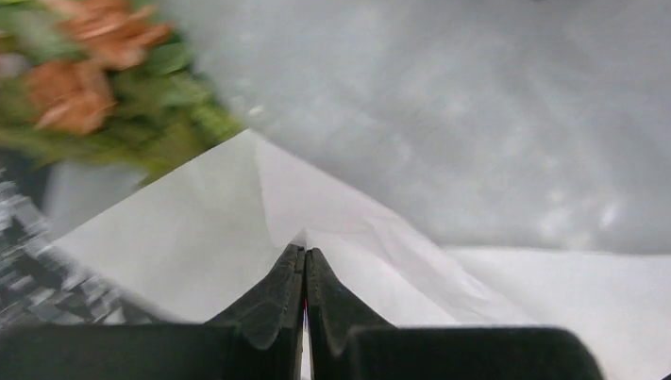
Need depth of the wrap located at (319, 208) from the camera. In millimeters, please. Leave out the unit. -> 293
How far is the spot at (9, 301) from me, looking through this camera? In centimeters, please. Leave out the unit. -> 32.0
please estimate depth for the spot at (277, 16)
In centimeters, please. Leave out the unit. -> 27.3
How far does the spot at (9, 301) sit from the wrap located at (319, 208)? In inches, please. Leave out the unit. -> 10.8
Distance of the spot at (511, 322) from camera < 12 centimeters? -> No.
